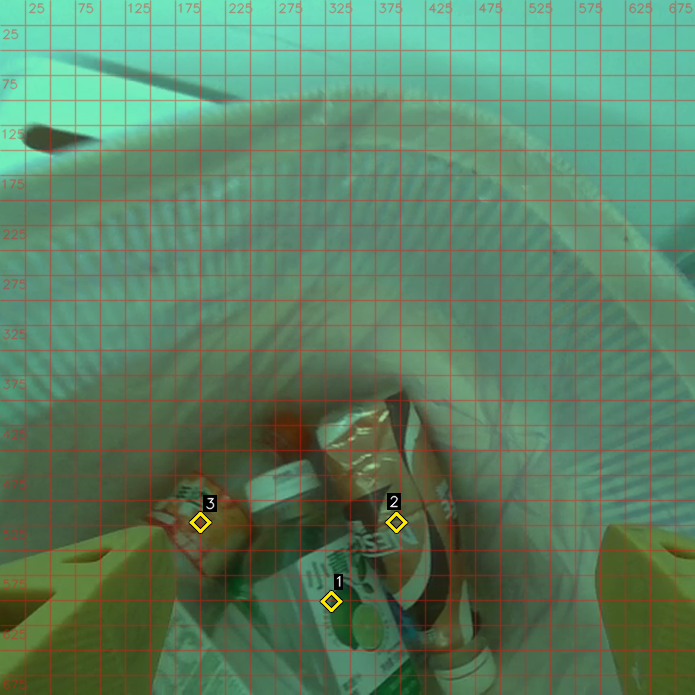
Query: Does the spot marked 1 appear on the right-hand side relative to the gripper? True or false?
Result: false
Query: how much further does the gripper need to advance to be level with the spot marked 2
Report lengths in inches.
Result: 5.9 inches
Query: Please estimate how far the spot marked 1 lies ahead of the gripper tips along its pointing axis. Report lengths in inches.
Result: 5.3 inches
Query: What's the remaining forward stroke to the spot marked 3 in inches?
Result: 6.5 inches
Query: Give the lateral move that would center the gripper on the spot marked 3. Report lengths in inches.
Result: 3.9 inches left
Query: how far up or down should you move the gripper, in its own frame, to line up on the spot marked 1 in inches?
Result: 6.9 inches down
